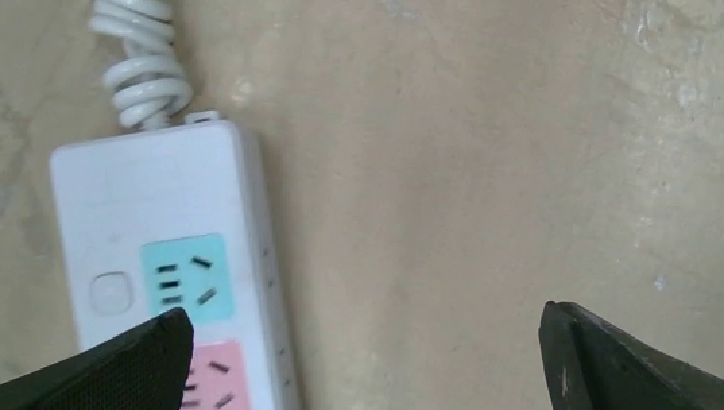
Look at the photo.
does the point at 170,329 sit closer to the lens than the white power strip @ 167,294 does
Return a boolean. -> true
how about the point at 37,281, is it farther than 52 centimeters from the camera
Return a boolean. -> false
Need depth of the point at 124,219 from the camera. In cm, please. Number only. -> 23.3
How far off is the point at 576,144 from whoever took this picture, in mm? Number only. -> 244
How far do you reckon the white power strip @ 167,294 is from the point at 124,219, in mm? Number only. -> 34
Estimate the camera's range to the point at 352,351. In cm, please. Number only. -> 25.5
